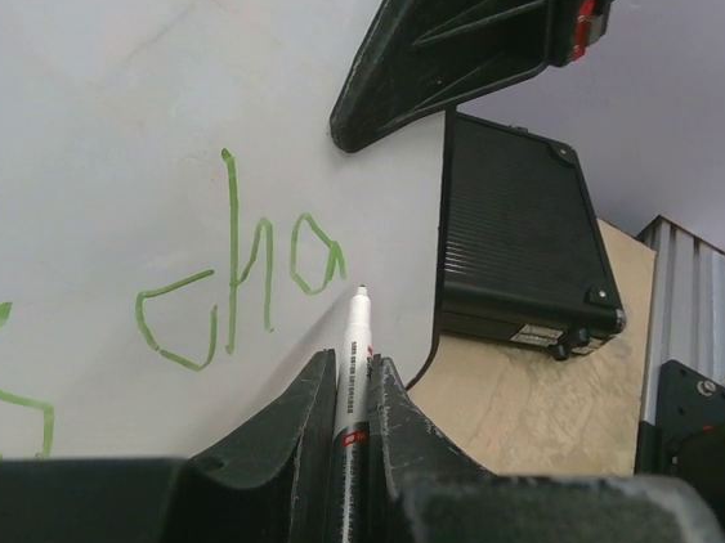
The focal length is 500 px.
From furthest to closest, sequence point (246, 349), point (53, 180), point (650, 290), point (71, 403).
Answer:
point (650, 290) > point (246, 349) > point (71, 403) > point (53, 180)

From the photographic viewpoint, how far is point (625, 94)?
48.1 cm

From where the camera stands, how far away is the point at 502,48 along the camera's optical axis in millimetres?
172

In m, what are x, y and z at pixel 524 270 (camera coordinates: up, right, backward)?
(0.000, 0.118, -0.361)

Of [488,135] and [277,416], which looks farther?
[488,135]

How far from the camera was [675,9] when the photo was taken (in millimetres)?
421

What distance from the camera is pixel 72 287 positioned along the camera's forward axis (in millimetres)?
131

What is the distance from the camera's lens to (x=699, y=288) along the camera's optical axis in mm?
500

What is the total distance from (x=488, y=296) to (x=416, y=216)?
0.15m

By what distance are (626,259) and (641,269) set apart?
0.74 inches

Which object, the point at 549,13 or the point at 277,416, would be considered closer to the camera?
the point at 277,416

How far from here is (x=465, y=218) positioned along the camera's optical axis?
1.231 feet

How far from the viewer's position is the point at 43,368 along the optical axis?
13.7 centimetres

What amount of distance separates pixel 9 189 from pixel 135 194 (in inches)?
1.05

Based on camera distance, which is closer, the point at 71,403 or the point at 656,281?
the point at 71,403

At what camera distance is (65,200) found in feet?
0.39

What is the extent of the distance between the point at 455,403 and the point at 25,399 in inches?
10.77

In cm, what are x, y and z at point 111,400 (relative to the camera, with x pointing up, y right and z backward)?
(-4.0, -7.8, -15.6)

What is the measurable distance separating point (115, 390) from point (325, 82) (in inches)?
4.46

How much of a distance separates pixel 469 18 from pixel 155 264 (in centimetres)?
12.2

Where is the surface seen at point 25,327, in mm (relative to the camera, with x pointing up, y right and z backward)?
(-14, -85, -128)

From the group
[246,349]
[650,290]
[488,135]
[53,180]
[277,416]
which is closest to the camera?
[277,416]

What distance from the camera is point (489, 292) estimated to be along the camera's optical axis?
343 mm
